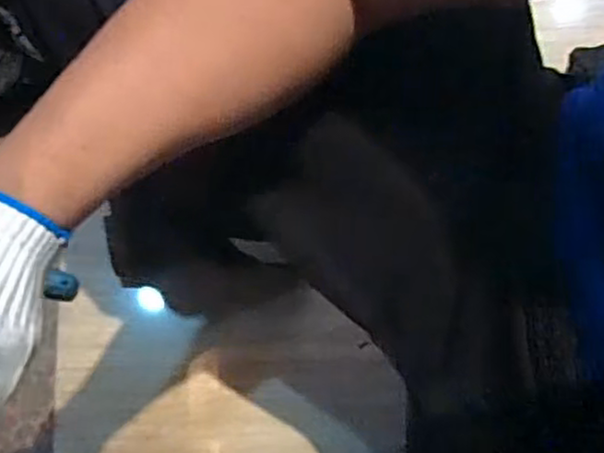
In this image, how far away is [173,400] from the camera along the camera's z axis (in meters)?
0.752

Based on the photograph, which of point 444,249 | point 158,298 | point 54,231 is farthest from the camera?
point 158,298

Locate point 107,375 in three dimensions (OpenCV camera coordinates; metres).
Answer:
(-0.210, 0.160, 0.751)

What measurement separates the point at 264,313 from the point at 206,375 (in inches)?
3.62

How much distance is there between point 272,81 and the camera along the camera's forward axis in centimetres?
33.3

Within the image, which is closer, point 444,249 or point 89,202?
point 89,202

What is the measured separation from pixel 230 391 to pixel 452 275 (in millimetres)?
381

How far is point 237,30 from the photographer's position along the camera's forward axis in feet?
1.048

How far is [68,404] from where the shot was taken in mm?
738

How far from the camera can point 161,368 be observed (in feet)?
2.487

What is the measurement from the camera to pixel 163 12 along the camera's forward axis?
31.7cm

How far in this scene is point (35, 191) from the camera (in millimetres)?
290

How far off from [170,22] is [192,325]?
49.9 centimetres

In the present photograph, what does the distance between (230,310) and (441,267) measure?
365 mm

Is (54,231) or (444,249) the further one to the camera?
(444,249)

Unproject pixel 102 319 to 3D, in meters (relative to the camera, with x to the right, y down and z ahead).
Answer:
(-0.220, 0.102, 0.765)

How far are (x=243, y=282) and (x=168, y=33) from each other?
487 mm

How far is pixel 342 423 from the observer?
769mm

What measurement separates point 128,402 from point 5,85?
38.3cm

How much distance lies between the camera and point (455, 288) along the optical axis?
18.05 inches

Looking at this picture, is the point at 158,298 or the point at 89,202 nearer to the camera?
the point at 89,202

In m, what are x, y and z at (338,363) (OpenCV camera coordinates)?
(0.038, 0.148, 0.784)

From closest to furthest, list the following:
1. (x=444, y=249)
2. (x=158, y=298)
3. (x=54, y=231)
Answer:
(x=54, y=231) → (x=444, y=249) → (x=158, y=298)
